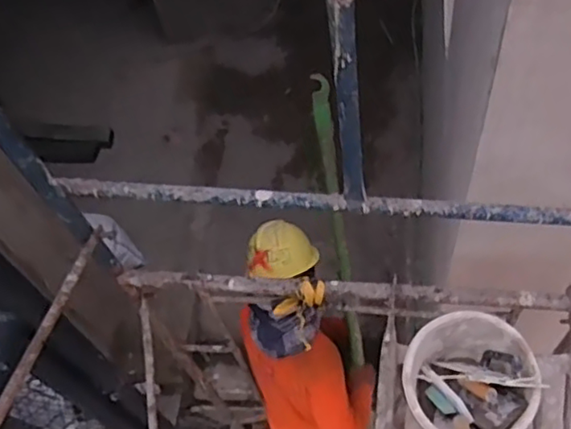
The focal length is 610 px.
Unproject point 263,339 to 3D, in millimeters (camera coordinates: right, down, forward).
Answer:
(-56, 378, 1827)

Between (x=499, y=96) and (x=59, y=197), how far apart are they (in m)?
0.881

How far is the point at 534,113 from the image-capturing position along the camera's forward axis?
117.3 cm

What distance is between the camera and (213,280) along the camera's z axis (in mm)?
1566

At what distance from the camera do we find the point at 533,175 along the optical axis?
1326 mm

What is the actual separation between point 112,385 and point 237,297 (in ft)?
1.482

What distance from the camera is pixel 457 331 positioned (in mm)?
1257

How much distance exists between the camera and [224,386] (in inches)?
108.28

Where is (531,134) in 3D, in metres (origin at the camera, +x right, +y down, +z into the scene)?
(0.507, -0.162, 1.217)

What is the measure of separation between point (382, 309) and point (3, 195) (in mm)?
1205

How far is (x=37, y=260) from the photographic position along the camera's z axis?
7.027 ft

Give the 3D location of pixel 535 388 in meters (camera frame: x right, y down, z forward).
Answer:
(0.495, 0.343, 1.118)

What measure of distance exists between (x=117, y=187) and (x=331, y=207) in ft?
1.368

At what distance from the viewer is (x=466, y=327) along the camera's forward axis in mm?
1239

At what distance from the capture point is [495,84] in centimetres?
112.4

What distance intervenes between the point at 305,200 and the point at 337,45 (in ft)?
1.274

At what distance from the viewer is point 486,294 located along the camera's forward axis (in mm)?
1449
